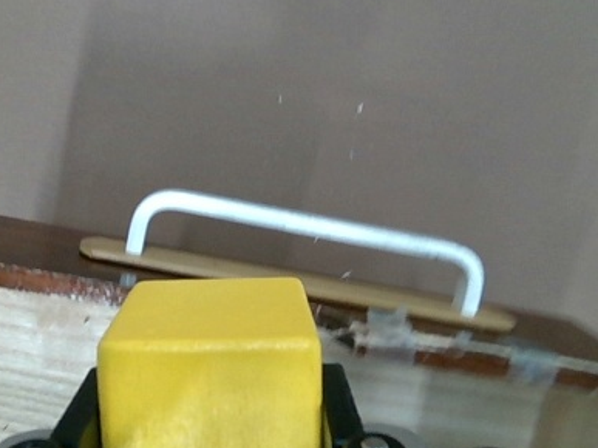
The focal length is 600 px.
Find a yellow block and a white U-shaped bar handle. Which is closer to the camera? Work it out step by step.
Yellow block: pixel (209, 365), depth ≈ 13.0 cm
White U-shaped bar handle: pixel (170, 200), depth ≈ 26.4 cm
Comparison: 13.0 < 26.4
Closer to the camera: yellow block
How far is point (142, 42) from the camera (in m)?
0.395
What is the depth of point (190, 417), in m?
0.131
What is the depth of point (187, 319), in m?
0.144
